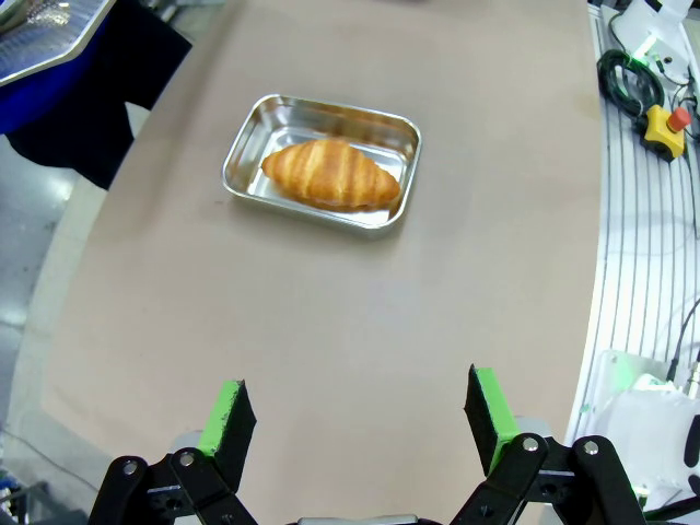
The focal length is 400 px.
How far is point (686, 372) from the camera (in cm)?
43.4
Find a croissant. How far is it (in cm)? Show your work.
Position in the image: (326, 174)
Edge pixels: (262, 170), (390, 175)
Size in pixels = √((390 − 262)² + (175 − 170)²) = 128 px
True size ≈ 13.6 cm
Depth = focal length × true size ÷ size in pixels = 400 × 13.6 ÷ 128 = 42.5 cm
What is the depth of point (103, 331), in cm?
39.8
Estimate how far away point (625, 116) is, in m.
0.600
